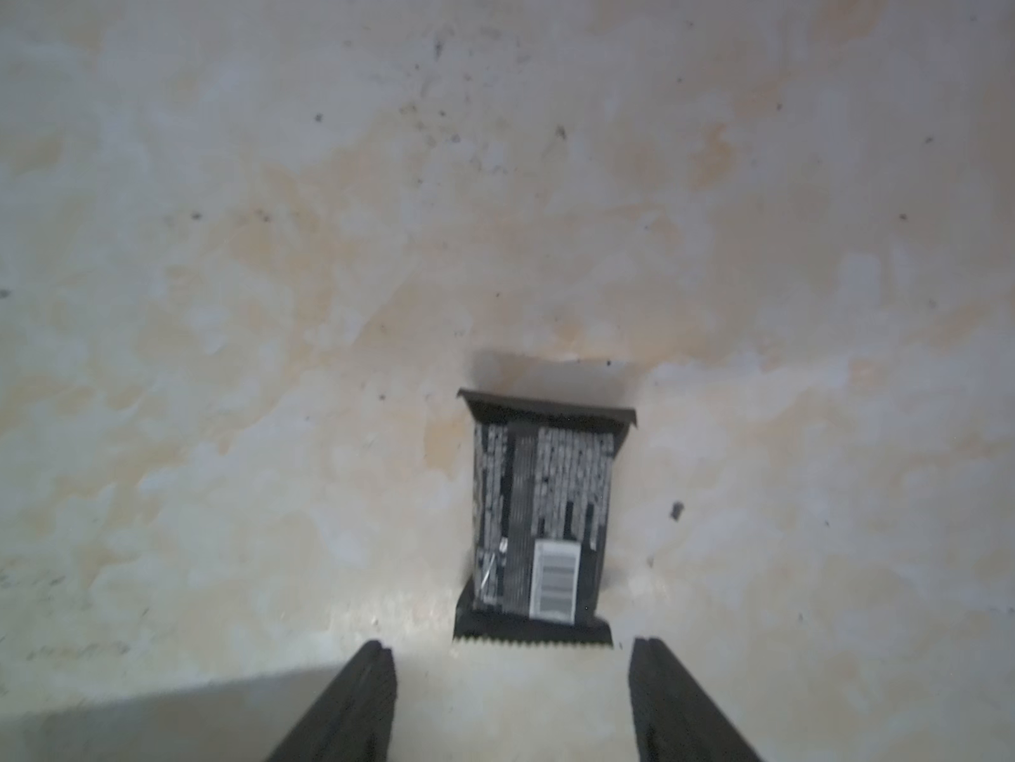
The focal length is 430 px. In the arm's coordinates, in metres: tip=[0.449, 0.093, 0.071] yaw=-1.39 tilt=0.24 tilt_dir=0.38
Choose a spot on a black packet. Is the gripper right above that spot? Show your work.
Black packet: pixel (546, 448)
Where the gripper would land: (524, 540)
Offset right in the image ≈ 0.007 m
Offset up in the image ≈ 0.028 m
Image right, in the arm's axes = (cos(yaw), sin(yaw)) = (cos(-1.39), sin(-1.39)) = (0.180, -0.984)
Image up, in the arm's axes = (-sin(yaw), cos(yaw)) = (0.984, 0.180)
Move = offset right × image right + offset up × image up = 0.007 × (0.180, -0.984) + 0.028 × (0.984, 0.180) = (0.029, -0.002) m
Target = tip + move = (0.449, 0.093) + (0.029, -0.002) = (0.478, 0.091) m
Distance to move = √(0.029² + (-0.002)²) = 0.029 m
Lined up (within 0.02 m)? 0.029 ≥ 0.02, so no
